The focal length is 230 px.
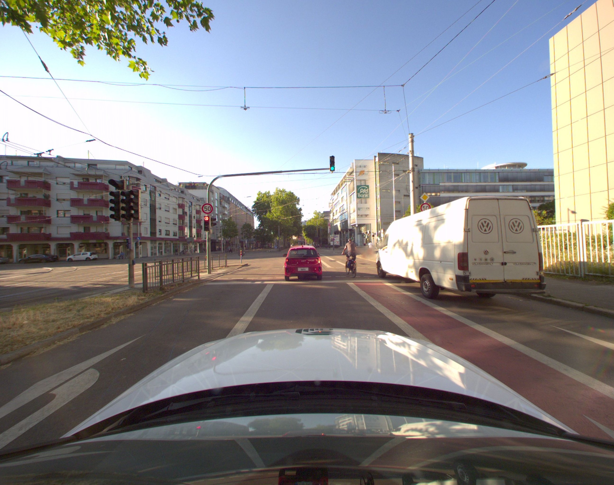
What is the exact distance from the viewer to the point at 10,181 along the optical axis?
3602 centimetres

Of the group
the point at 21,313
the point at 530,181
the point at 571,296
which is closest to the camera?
the point at 21,313

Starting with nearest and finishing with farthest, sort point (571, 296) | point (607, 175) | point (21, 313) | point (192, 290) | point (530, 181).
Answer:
1. point (21, 313)
2. point (571, 296)
3. point (192, 290)
4. point (607, 175)
5. point (530, 181)

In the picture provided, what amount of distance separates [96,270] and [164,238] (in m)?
34.2

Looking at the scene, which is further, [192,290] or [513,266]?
[192,290]

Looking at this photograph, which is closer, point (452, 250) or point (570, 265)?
point (452, 250)

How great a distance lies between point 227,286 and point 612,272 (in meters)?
12.8

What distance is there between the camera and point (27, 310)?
5.22 meters

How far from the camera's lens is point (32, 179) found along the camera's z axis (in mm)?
38060

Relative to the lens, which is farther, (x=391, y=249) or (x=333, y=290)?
(x=391, y=249)

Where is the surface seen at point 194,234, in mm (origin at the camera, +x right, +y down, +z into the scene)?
(-34097, -1901, 66998)

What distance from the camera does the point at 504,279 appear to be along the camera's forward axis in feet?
16.4

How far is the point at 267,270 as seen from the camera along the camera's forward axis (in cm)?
1364

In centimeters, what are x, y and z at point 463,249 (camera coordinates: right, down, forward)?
(335, 19, 506)

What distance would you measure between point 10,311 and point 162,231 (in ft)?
169

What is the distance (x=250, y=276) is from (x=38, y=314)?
7356mm

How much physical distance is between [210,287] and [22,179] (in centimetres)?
5400

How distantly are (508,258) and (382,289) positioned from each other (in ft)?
11.8

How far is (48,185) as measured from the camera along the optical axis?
124ft

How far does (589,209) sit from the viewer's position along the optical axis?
21.0 m

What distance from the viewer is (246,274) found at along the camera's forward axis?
11.9m

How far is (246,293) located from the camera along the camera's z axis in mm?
7319

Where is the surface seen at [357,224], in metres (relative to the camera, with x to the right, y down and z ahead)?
(13.24, -4.62, 65.74)
